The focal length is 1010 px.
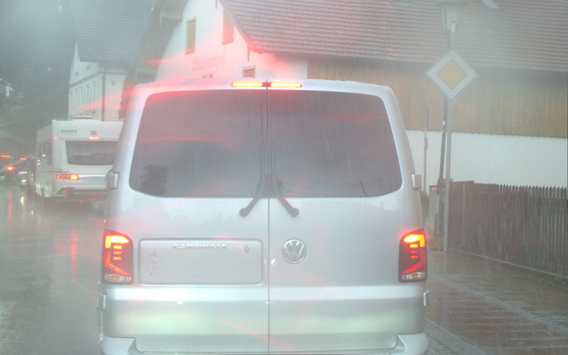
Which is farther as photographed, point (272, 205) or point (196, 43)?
point (196, 43)

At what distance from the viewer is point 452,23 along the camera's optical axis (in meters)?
35.8

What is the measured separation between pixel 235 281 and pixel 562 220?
750 cm

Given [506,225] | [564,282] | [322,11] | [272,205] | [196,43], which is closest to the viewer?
[272,205]

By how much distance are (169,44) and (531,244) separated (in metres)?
30.8

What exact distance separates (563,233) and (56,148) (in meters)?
18.8

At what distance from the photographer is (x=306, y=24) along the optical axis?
33.3 m

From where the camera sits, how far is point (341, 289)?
5.32m

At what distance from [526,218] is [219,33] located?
25.7 metres

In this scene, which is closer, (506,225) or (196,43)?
(506,225)

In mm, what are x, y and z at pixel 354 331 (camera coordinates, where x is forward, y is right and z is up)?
(5299, 378, -818)

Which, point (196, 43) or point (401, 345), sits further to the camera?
point (196, 43)

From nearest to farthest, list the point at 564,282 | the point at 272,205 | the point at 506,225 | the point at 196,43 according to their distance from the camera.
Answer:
the point at 272,205, the point at 564,282, the point at 506,225, the point at 196,43

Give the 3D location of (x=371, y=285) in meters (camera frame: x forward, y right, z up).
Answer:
(5.31, 0.47, -0.58)

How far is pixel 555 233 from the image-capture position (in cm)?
1210

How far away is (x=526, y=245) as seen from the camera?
513 inches

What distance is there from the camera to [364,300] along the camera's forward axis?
5.30m

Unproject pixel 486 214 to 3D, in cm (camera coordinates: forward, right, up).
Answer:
(1438, 289, -57)

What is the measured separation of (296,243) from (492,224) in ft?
31.4

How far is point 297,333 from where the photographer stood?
5.24 meters

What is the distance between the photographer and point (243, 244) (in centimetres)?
525

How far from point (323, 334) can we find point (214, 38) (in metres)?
33.1

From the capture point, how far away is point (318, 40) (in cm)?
3256
